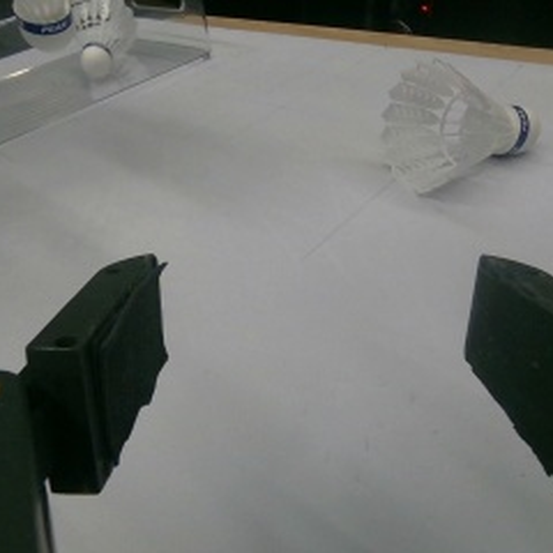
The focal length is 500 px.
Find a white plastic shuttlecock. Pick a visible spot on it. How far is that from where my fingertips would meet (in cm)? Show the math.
Where the fingertips would meet: at (314, 305), depth ≈ 11.2 cm
White plastic shuttlecock: at (450, 127), depth ≈ 25.5 cm
Forward = object depth - fingertip depth = 25.5 - 11.2 = 14.3 cm
Right of the fingertips ≈ 8.1 cm
Down from the fingertips ≈ -8.2 cm
Distance = √(forward² + right² + down²) = √(14.3² + 8.1² + (-8.2)²) = 18.4 cm
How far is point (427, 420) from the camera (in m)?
0.155
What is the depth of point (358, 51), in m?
0.442
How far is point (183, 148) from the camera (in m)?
0.326
